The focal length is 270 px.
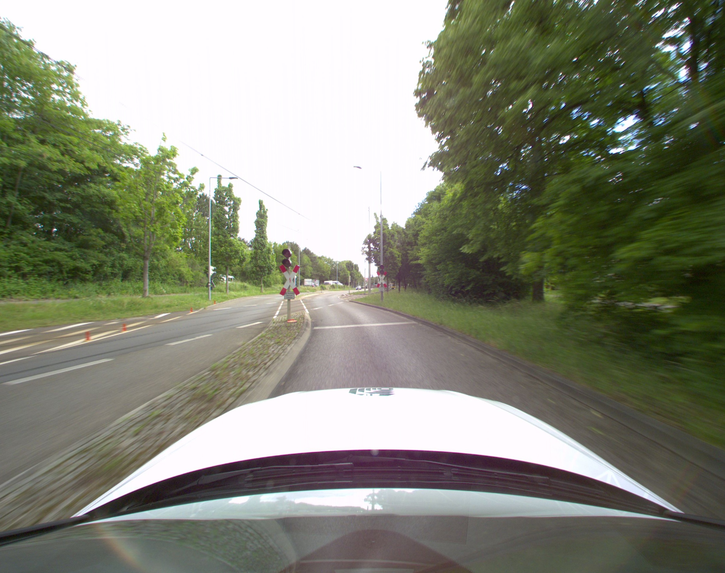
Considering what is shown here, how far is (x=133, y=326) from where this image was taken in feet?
35.0

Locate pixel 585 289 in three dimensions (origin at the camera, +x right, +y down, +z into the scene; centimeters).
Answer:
(404, 9, 502)

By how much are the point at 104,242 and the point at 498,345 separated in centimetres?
2476

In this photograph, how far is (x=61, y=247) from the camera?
640 inches

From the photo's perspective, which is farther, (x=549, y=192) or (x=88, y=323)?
(x=88, y=323)

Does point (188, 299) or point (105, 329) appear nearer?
point (105, 329)

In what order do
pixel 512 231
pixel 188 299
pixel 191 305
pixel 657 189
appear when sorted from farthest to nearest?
1. pixel 188 299
2. pixel 191 305
3. pixel 512 231
4. pixel 657 189

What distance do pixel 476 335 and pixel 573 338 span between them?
2016 millimetres

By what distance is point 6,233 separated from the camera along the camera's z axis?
1494 cm

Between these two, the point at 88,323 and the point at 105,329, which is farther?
the point at 88,323

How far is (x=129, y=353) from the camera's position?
21.7 feet

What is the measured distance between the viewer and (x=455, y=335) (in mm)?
7612

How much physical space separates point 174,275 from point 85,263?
1028 cm

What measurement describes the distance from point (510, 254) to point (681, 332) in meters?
6.56

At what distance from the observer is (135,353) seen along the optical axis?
6640 millimetres

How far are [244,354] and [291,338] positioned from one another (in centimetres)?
187

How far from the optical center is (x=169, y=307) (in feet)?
53.8

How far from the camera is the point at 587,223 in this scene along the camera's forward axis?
441 cm

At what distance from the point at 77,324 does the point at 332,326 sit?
34.2ft

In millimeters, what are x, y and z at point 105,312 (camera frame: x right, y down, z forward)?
(-12773, 1342, 13211)

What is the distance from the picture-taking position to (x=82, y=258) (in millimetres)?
17586

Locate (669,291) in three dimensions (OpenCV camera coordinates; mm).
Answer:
(4044, 82, 3638)

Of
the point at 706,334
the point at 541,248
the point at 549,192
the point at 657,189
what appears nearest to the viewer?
the point at 706,334
